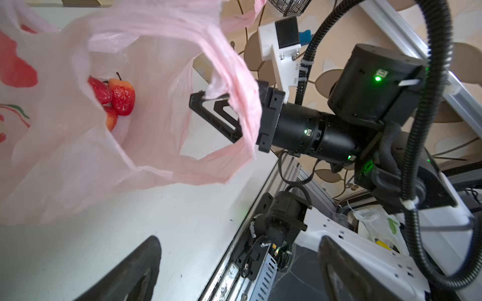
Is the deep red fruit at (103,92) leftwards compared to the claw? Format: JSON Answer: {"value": true}
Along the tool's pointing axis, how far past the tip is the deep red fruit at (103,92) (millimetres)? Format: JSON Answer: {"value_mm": 276}
